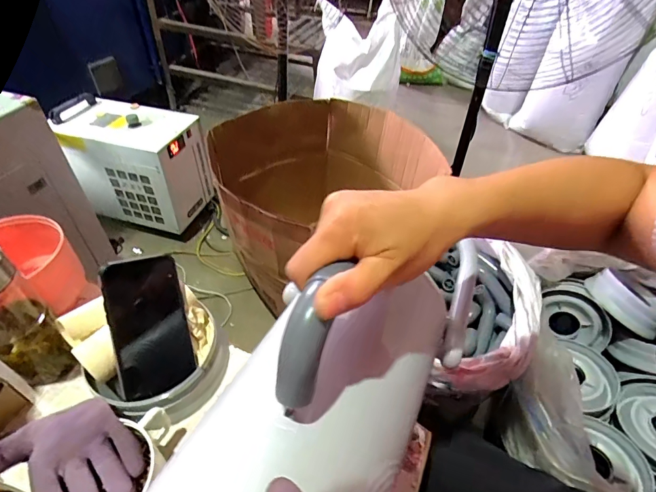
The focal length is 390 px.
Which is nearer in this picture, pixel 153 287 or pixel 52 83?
pixel 153 287

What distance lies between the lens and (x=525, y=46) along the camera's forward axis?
1093 millimetres

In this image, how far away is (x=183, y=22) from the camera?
2.284m

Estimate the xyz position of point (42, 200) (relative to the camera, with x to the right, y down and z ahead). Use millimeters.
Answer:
(-747, -118, 1031)

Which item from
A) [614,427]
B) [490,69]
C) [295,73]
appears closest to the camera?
[614,427]

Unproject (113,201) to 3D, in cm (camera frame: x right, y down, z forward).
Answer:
(-88.4, -18.3, 162.2)

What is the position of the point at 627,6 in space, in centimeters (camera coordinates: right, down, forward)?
(78.2, -62.6, 103.2)

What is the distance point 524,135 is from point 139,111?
215.9 cm

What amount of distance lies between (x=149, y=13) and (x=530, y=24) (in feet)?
6.824

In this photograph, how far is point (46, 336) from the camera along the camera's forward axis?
492mm

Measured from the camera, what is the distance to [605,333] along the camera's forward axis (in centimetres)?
84.2

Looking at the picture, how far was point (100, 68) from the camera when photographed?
6.662 feet

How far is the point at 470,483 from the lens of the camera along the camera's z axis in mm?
515

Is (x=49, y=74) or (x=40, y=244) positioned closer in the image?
(x=40, y=244)

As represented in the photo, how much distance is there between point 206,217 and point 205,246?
16.4 cm

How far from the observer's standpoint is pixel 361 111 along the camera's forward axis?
4.435 ft

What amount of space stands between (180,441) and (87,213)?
3.088 feet

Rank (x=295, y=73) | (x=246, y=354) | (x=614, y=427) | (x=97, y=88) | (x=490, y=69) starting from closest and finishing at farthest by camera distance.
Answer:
1. (x=246, y=354)
2. (x=614, y=427)
3. (x=490, y=69)
4. (x=97, y=88)
5. (x=295, y=73)

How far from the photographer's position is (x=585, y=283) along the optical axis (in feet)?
2.711

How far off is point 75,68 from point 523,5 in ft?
6.593

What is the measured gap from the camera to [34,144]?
0.965 m

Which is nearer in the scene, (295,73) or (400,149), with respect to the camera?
(400,149)

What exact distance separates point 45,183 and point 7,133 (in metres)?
0.148
